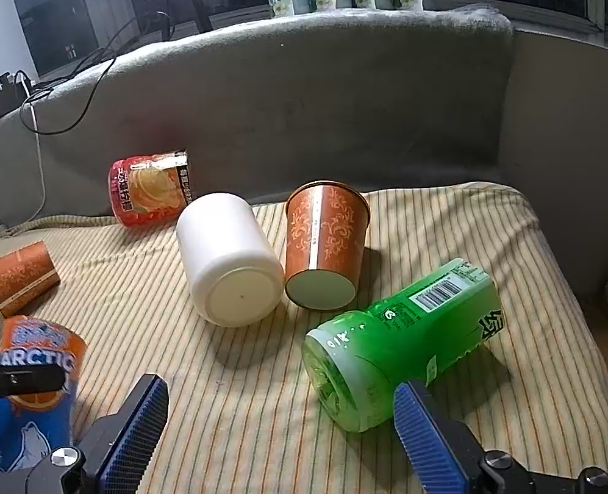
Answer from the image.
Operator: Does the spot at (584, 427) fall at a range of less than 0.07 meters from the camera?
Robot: no
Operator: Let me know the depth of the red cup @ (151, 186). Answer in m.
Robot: Depth: 0.395 meters.
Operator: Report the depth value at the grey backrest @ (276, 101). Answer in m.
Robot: 0.413 meters.
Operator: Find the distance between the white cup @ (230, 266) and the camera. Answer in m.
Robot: Close to 0.250 meters.
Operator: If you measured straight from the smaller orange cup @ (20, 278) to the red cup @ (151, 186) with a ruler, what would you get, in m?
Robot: Approximately 0.183 meters.
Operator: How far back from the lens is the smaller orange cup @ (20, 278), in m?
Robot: It's roughly 0.323 meters from the lens.
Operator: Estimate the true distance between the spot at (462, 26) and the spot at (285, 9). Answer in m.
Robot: About 0.279 meters, straight-line.
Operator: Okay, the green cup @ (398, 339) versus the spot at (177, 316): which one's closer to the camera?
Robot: The green cup @ (398, 339).
